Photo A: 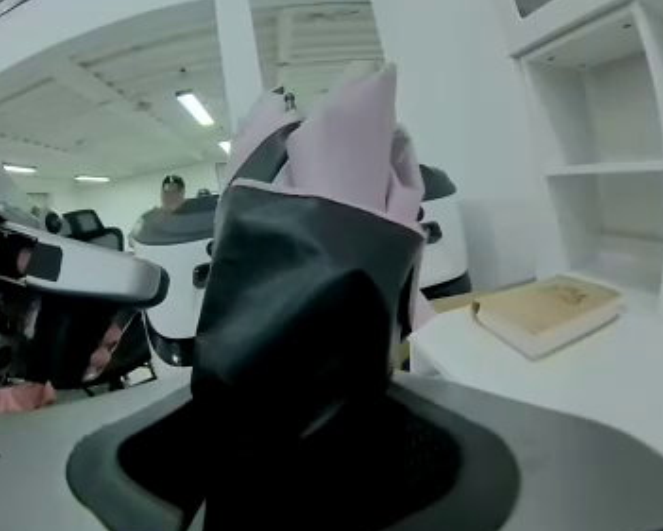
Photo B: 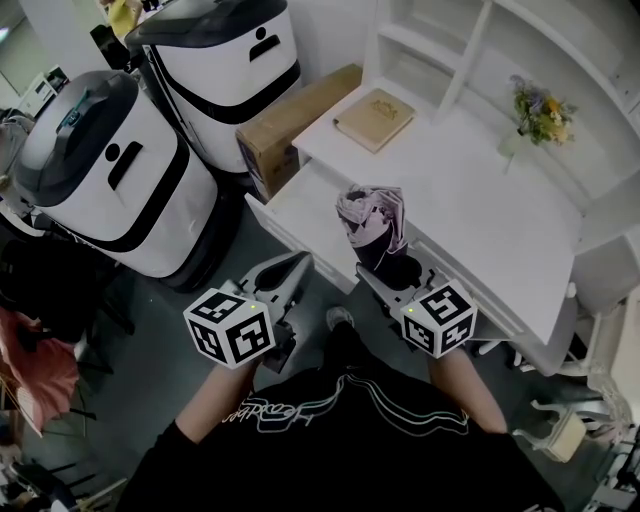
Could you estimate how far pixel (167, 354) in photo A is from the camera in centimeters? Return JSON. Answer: {"answer_cm": 81.1}
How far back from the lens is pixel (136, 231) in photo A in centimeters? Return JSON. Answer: {"answer_cm": 76.2}
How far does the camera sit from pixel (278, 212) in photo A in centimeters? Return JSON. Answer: {"answer_cm": 7.5}
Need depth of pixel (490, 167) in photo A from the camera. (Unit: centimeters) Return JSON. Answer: {"answer_cm": 102.4}
